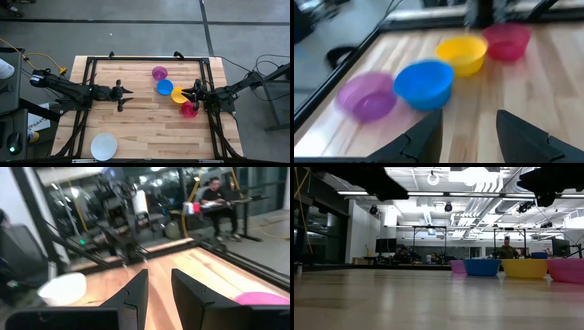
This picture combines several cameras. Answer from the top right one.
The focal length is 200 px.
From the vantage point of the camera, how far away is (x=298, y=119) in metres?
0.435

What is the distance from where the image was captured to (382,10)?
358.3cm

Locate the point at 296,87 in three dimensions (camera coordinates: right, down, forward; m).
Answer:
(-1.514, 0.063, 2.188)

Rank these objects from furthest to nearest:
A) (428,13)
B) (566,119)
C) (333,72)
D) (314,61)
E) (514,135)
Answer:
(314,61)
(428,13)
(333,72)
(566,119)
(514,135)

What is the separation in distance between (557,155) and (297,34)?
3.845m

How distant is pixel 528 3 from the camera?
0.647 m

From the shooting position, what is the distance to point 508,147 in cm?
8.6

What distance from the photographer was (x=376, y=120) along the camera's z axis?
1.337 ft

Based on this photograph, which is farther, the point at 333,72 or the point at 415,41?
the point at 415,41

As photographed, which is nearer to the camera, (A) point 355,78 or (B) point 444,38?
(A) point 355,78

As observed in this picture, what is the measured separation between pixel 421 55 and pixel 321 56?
2.549m

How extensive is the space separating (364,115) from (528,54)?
16.06 inches

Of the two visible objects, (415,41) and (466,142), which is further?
(415,41)

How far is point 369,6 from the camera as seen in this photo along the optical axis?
12.653 ft

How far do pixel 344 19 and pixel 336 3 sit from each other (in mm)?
663

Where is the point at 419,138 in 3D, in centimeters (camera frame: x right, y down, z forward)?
(-0.7, 2.1, 7.1)

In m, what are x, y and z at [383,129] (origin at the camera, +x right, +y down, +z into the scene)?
(-0.108, 0.094, 0.389)

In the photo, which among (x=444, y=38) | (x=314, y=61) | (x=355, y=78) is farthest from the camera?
(x=314, y=61)

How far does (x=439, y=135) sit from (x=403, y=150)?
0.093 ft

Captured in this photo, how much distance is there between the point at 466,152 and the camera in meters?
0.312

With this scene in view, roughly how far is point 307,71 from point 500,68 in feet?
8.484

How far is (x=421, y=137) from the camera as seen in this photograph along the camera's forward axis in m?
0.072

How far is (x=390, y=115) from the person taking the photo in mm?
414
